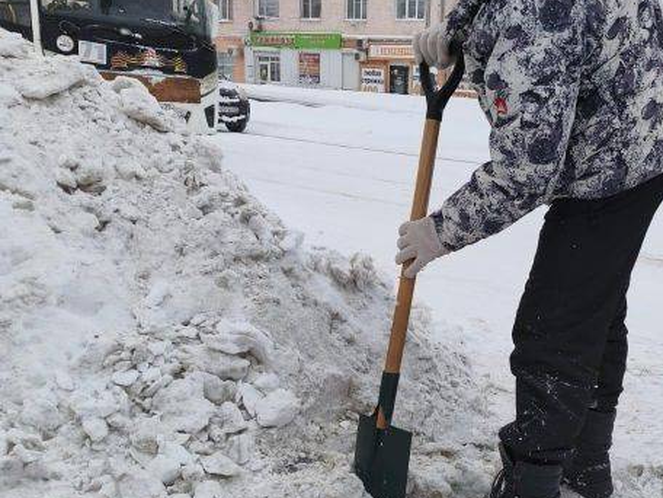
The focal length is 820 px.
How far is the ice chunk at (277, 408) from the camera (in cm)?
237.1
